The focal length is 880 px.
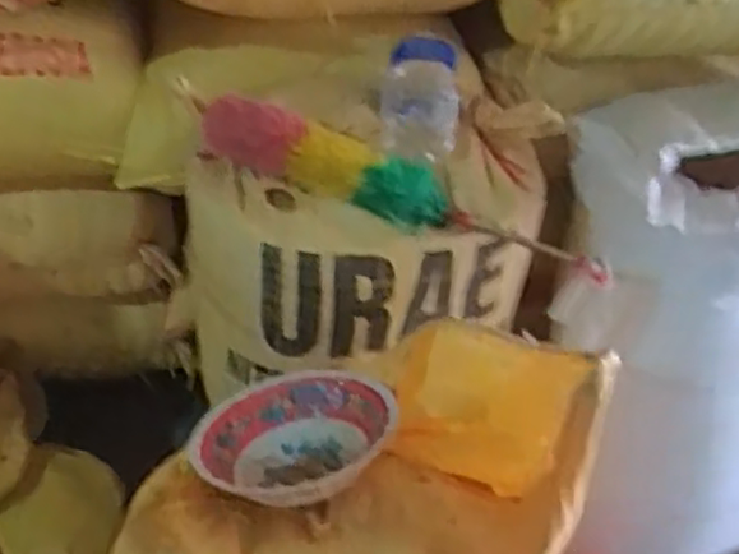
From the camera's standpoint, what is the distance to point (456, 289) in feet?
3.212

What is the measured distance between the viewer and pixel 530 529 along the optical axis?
0.820m

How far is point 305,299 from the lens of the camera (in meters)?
0.968

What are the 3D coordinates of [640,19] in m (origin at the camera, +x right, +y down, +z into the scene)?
(0.322, -0.307, 1.070)

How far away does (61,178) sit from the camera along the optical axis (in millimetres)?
1155

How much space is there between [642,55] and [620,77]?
48 millimetres

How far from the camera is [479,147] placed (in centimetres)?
103.9

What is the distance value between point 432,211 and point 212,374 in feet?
1.165

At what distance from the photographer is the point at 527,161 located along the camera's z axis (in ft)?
3.355

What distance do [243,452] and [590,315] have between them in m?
0.472

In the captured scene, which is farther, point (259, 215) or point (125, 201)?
point (125, 201)

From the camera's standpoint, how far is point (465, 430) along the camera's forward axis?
37.46 inches

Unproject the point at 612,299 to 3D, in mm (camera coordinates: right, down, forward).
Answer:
(303, 28, 1127)

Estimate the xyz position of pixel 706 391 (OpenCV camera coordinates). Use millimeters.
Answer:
(400, 136, 1076)

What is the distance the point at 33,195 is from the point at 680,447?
91.7 cm

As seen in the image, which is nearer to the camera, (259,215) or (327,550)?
(327,550)

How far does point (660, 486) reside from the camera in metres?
1.190

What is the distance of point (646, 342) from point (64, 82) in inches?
30.48

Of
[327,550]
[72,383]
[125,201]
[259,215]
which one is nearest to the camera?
[327,550]

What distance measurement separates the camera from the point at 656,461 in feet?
3.768

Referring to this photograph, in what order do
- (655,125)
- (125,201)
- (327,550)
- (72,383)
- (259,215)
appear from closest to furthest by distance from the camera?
(327,550) → (259,215) → (655,125) → (125,201) → (72,383)

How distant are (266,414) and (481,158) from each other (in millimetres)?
386

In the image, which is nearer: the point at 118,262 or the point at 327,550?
the point at 327,550
